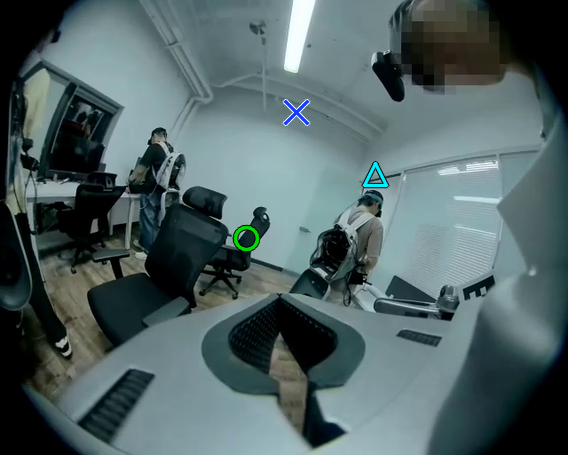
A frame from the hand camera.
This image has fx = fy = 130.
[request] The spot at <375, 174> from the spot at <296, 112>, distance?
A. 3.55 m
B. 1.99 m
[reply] B. 1.99 m
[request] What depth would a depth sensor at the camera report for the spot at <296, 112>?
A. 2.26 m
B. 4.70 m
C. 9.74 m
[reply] A. 2.26 m
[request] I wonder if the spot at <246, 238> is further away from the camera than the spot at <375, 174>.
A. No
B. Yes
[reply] A. No
